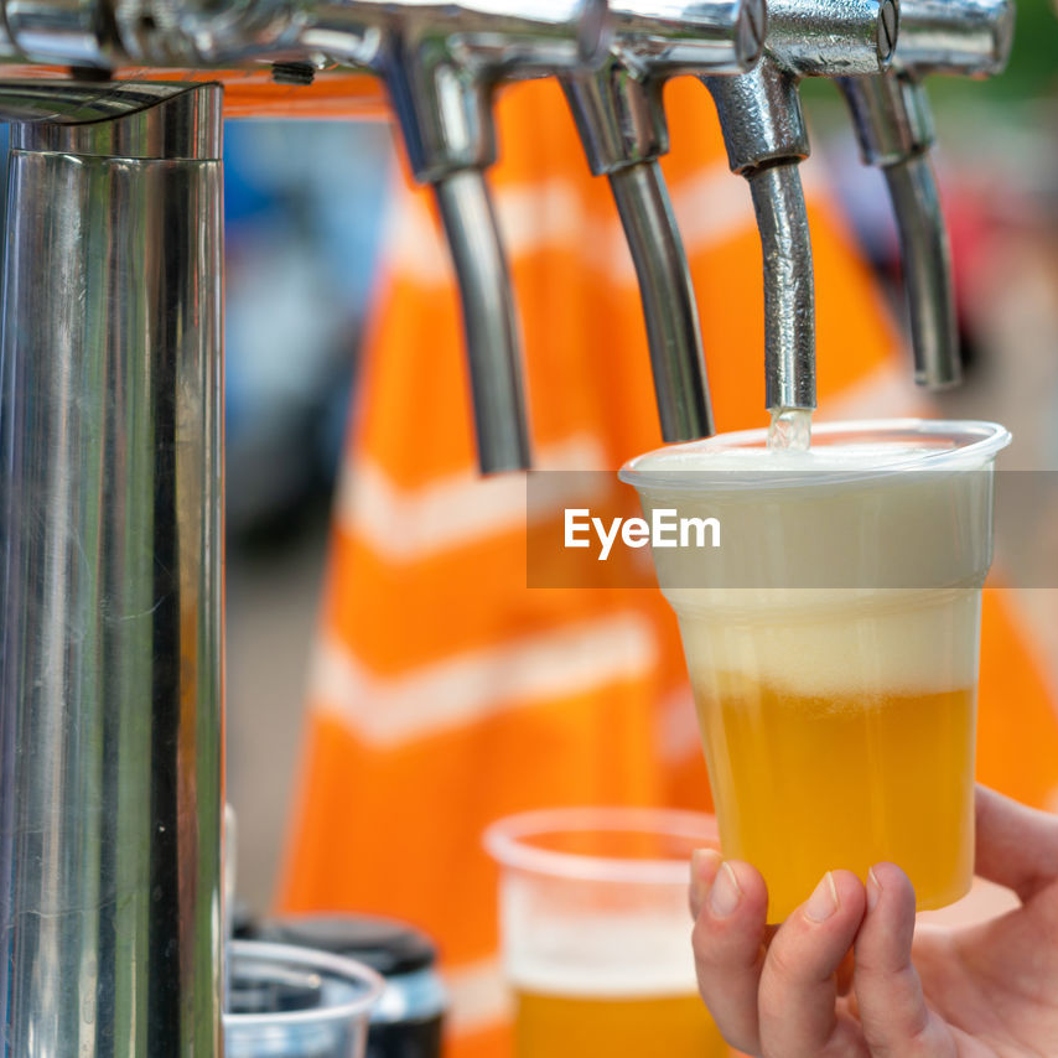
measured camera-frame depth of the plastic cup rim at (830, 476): 59.0 centimeters.
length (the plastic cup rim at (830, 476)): 10.0 centimeters.
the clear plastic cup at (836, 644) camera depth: 61.1 centimeters.
